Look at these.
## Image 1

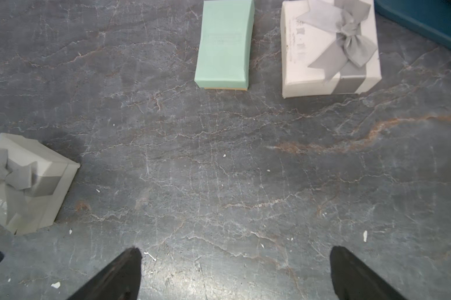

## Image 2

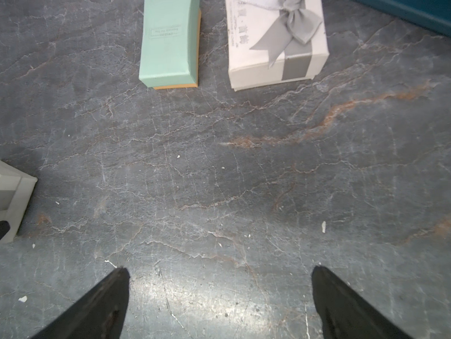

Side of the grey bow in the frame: right.
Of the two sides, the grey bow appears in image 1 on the right.
